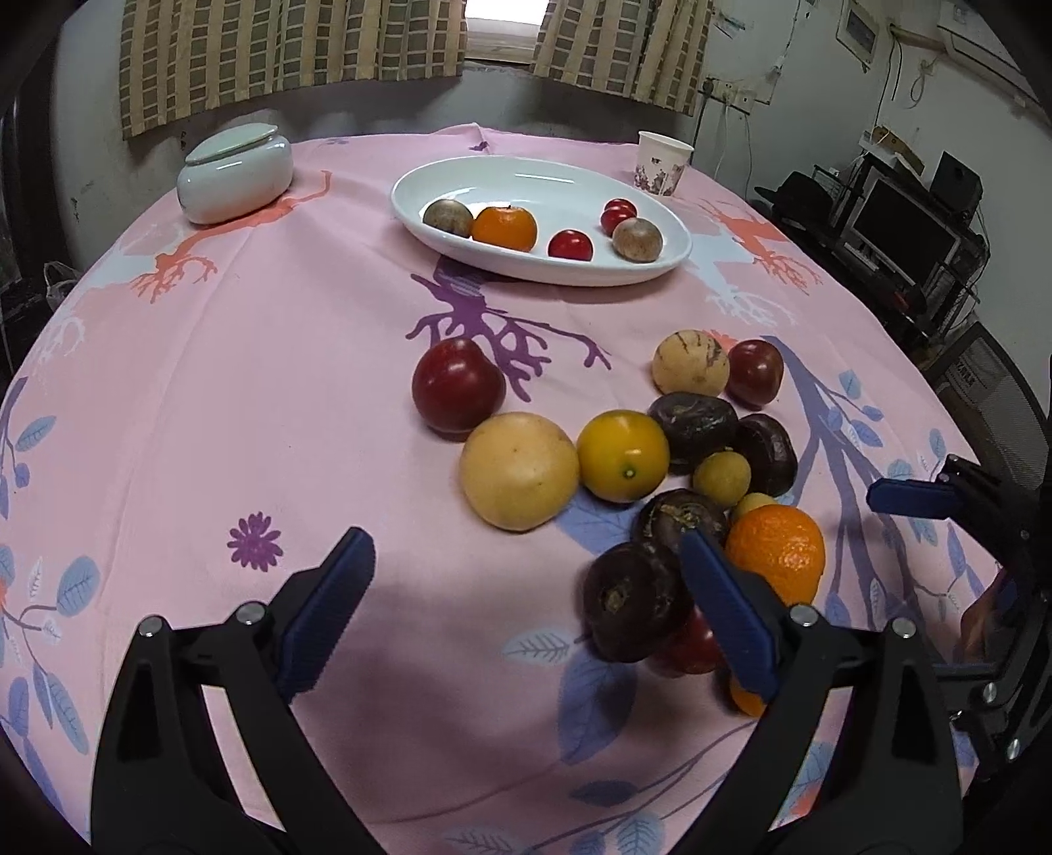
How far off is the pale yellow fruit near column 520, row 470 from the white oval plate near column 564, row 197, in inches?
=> about 13.3 inches
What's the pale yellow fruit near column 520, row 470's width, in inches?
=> about 1.7 inches
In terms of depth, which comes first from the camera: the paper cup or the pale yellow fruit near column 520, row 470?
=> the pale yellow fruit
